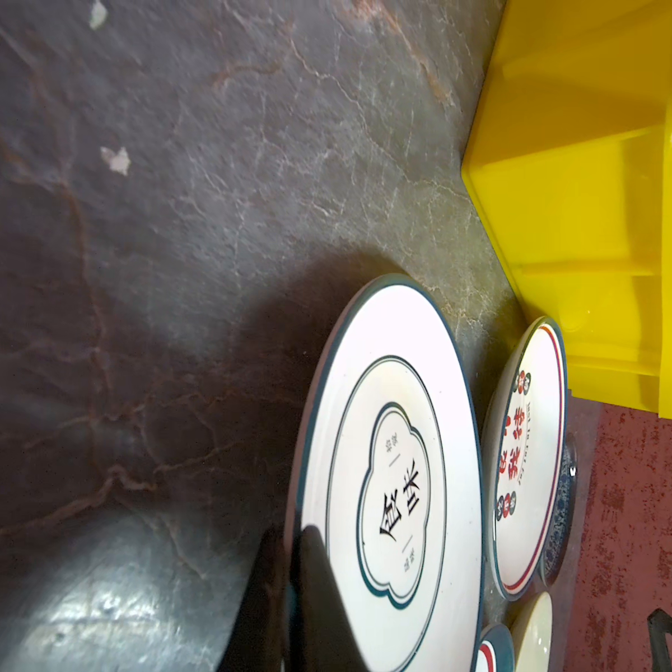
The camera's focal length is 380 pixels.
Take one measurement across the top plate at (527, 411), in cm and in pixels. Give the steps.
Real size ≈ 19.6 cm
Edges: (509, 599), (534, 322)
Size in the image = √((534 - 509)² + (599 - 322)²) = 278 px
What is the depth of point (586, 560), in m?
0.687
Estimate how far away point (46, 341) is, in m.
0.083
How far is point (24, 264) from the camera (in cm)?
7.9
